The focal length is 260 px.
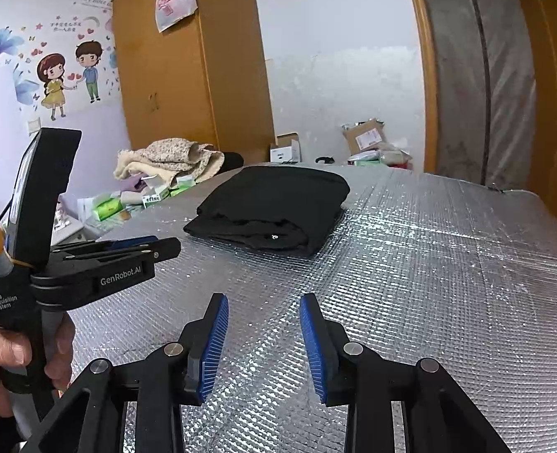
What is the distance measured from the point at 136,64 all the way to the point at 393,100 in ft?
4.960

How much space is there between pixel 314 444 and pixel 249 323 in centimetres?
13.4

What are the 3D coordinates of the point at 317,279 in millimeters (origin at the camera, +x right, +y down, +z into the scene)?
(45, 59, 283)

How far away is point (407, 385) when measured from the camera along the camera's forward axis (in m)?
0.061

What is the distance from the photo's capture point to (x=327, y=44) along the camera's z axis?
1.176 m

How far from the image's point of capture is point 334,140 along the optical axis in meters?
1.462

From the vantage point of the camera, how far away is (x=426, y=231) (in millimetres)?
343

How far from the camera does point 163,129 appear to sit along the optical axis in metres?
1.283

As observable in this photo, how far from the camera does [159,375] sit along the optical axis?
60mm

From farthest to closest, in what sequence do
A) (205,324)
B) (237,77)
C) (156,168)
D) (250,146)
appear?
(250,146) → (237,77) → (156,168) → (205,324)

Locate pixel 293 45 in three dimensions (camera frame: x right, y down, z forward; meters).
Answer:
(0.104, -1.092, 1.268)

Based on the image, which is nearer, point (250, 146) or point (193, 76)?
point (193, 76)

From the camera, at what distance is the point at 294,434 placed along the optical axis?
133 millimetres

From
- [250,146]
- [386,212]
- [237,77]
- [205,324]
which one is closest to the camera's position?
[205,324]

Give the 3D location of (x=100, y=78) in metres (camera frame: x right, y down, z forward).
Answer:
(-1.156, -0.996, 1.168)

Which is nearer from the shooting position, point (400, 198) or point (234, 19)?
point (400, 198)

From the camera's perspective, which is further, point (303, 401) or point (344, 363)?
point (303, 401)

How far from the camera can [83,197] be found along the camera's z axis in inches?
49.52

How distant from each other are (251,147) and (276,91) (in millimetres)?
434

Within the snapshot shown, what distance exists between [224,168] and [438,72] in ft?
4.592

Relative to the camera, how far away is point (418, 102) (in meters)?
1.101

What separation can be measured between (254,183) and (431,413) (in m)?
0.410

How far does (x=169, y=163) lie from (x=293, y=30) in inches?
43.19
